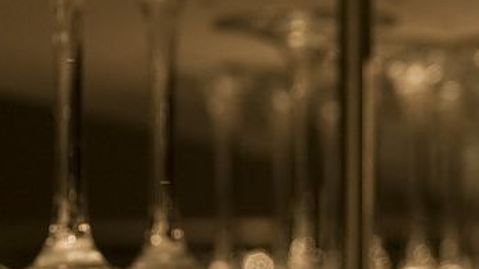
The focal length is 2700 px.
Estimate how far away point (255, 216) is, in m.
2.01
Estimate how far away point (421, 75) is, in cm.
129.2
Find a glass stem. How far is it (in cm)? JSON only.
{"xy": [301, 162], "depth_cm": 120.0}
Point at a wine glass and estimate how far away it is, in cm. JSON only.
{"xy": [300, 261], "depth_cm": 114.5}
